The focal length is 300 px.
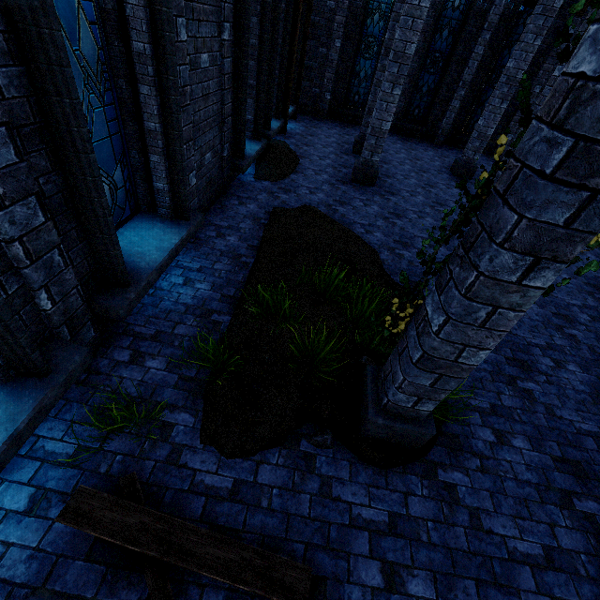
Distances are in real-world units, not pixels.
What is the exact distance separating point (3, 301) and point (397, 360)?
3151 mm

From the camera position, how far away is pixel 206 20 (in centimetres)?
459

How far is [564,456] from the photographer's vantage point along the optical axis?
11.8 feet

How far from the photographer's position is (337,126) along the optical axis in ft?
47.3

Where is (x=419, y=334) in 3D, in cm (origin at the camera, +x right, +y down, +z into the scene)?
(100, 29, 250)

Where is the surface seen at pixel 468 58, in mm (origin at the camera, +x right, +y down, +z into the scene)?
(7327, -10511, 13062)

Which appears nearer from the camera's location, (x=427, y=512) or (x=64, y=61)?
(x=64, y=61)

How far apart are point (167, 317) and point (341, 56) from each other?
15.2 metres

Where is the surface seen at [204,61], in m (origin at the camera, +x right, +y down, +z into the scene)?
(-1.53, -3.83, 4.82)

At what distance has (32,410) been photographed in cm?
243

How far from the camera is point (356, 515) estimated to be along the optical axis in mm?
2799

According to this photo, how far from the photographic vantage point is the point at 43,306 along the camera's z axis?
2.71m

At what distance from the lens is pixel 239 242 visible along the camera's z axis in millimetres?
5773

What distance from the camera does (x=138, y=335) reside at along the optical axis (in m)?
3.84

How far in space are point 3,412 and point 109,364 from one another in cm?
114

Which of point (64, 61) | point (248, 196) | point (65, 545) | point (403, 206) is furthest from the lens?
point (403, 206)

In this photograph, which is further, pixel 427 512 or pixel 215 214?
pixel 215 214

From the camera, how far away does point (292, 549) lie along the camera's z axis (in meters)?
2.54

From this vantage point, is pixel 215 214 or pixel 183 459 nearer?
pixel 183 459

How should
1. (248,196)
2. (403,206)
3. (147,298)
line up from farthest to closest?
(403,206), (248,196), (147,298)

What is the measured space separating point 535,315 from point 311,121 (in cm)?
1288

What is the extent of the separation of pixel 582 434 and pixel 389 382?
10.0 ft

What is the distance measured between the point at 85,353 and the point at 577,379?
21.6ft
